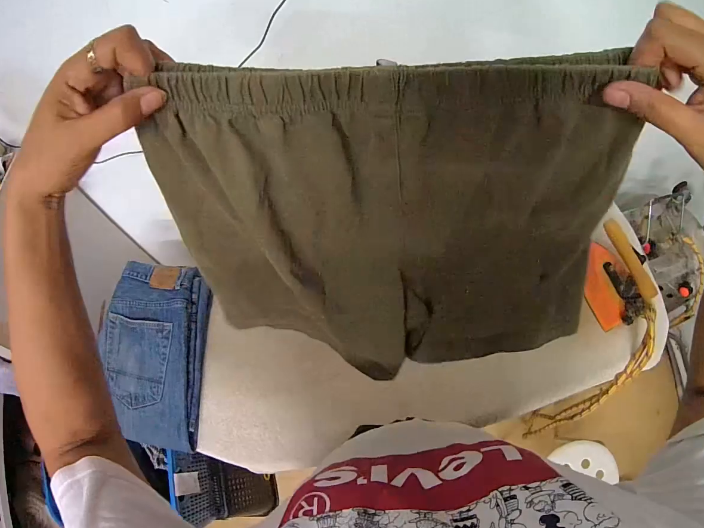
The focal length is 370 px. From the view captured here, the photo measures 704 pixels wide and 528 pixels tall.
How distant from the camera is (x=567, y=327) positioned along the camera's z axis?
368 millimetres

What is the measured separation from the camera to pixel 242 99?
0.590 ft

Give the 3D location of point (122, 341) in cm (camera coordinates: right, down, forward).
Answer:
(-46.1, 15.5, 61.8)

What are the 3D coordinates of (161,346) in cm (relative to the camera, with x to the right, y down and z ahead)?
(-36.3, 15.6, 61.6)

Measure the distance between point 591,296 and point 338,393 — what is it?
1.621ft

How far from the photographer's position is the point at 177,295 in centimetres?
64.5

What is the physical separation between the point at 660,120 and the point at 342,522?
306 millimetres

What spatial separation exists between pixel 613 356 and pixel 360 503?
23.28 inches

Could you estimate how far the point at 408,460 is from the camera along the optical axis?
274 millimetres

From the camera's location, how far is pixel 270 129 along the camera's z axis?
195mm

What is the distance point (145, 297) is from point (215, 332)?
0.568 feet

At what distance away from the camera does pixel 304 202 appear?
9.84 inches

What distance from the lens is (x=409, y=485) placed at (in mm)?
236

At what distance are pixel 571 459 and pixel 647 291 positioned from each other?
0.593m

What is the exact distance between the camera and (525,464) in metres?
0.221

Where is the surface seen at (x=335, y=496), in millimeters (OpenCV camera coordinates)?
(-14, 163, 220)

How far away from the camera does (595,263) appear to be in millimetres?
599

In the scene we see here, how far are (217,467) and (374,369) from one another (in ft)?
2.708
